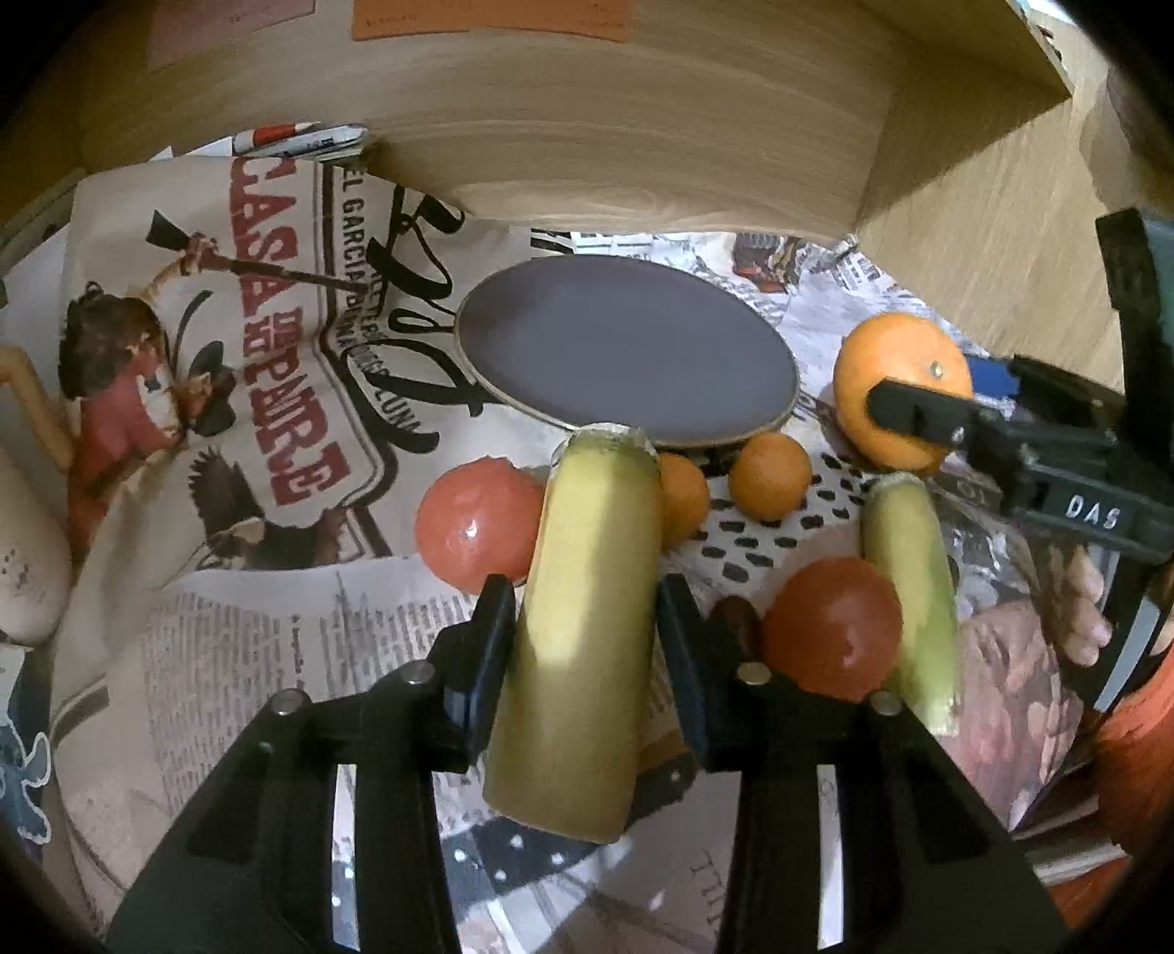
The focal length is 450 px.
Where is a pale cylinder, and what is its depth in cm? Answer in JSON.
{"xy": [564, 746], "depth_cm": 8.2}
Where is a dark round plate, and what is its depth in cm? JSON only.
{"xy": [577, 339], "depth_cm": 25.2}
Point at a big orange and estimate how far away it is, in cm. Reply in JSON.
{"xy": [899, 346], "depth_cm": 14.0}
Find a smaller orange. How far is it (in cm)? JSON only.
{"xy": [772, 468], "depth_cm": 16.6}
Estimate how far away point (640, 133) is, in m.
0.299
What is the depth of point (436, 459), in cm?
19.0
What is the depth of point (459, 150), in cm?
27.2
